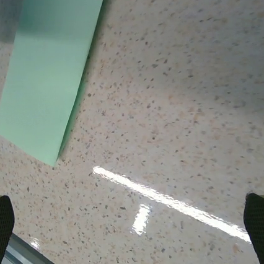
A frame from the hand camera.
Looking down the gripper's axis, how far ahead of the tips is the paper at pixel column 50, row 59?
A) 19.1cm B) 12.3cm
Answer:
A
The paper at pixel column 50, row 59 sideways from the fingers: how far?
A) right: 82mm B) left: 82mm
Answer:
B
